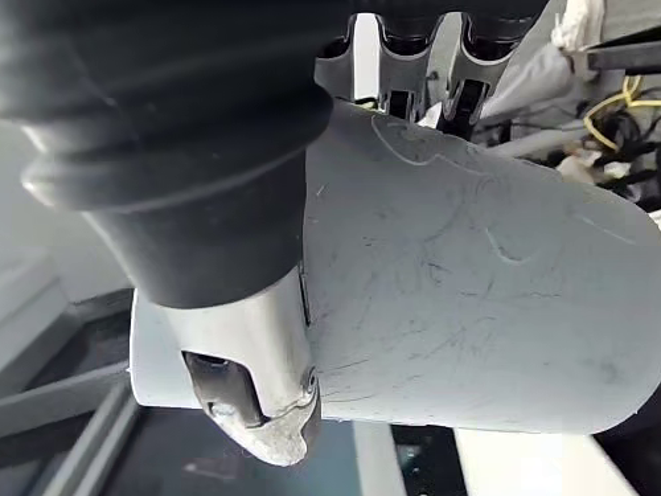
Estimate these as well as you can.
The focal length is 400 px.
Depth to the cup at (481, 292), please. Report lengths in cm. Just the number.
9.6
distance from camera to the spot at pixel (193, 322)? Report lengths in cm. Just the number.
6.6
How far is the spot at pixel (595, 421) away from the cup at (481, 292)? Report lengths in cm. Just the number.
6.1
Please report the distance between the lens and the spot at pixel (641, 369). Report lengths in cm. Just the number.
11.3
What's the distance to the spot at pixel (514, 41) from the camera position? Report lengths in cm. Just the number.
11.1
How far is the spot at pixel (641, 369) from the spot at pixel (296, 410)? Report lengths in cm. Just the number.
10.0
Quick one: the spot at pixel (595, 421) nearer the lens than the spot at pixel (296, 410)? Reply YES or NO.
NO
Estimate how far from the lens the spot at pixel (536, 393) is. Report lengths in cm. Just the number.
10.8
